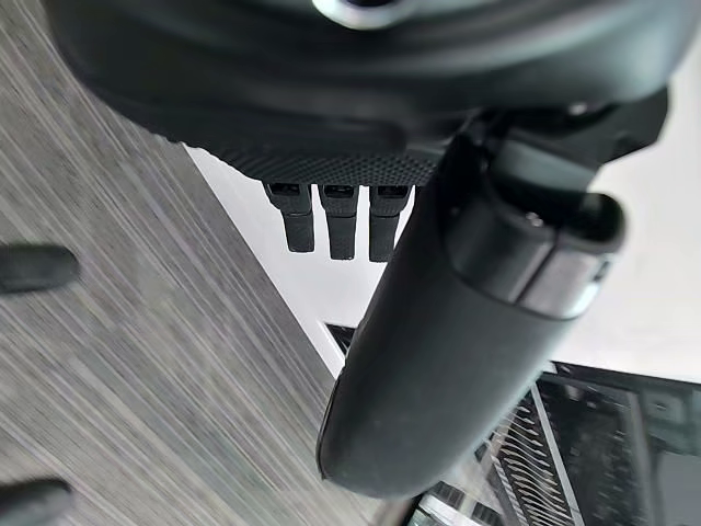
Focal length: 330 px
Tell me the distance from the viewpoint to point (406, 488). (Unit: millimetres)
70 millimetres
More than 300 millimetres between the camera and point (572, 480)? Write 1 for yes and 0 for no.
1
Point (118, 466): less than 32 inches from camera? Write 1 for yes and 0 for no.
1
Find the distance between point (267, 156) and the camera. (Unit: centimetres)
7.5 centimetres
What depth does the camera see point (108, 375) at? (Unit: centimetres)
54.4 centimetres
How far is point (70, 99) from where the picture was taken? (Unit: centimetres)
50.4 centimetres
